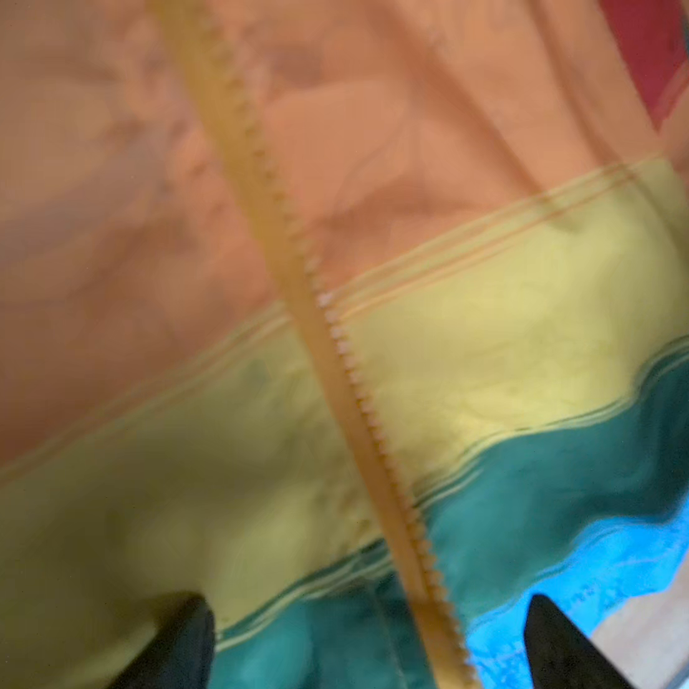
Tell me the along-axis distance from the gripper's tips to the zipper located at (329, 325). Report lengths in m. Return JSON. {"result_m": 0.025}
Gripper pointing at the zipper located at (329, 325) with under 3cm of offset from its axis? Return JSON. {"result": false}
